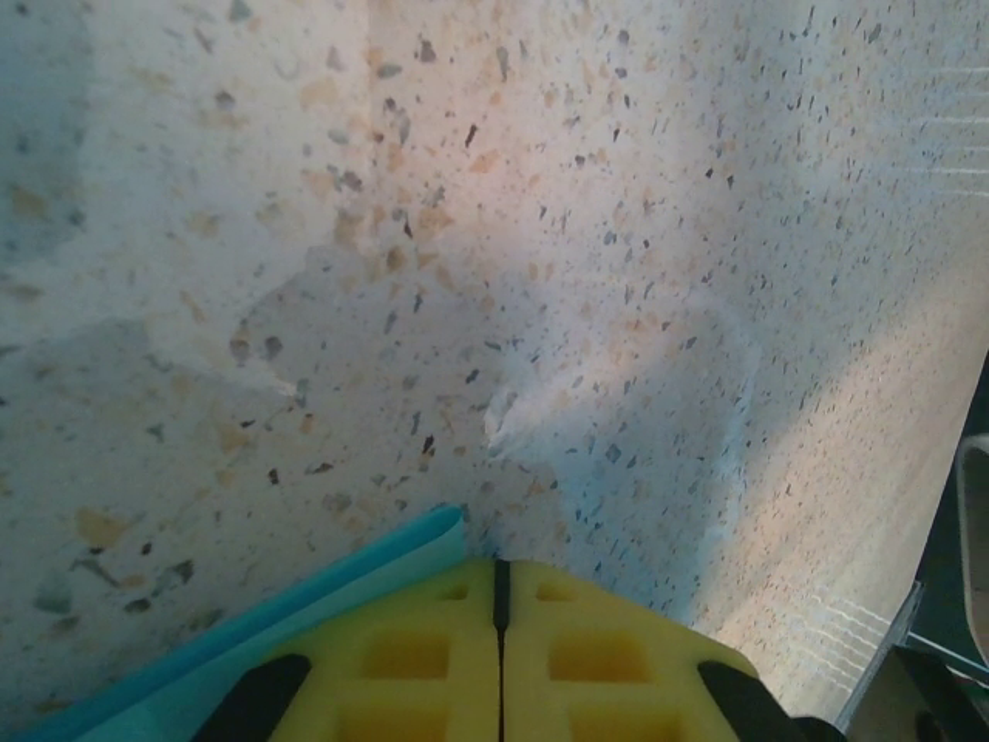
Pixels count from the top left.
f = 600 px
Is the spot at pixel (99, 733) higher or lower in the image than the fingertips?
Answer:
lower
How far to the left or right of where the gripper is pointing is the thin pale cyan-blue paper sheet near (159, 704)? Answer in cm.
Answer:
3.4 centimeters to the left
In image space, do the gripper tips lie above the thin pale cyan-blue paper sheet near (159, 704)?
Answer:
yes
